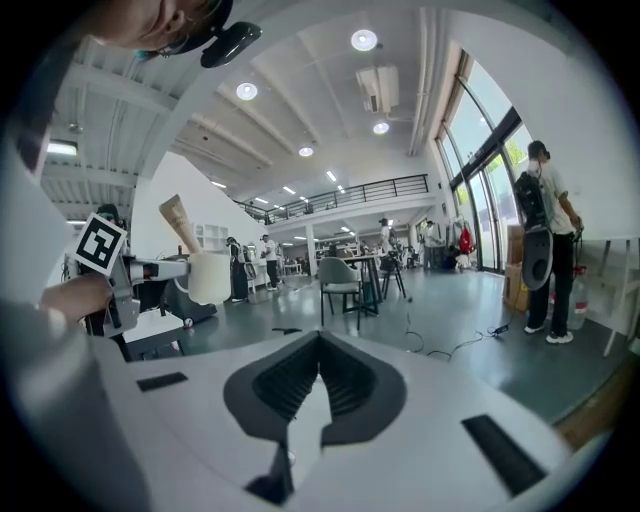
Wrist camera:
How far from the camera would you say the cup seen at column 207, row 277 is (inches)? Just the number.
9.2

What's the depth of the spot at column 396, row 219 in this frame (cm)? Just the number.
677.8

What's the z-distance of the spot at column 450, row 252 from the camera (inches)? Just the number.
143.3

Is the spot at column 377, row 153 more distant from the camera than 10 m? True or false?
False

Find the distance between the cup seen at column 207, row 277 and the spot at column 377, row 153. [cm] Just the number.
760.7

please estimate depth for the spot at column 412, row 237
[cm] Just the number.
681.7

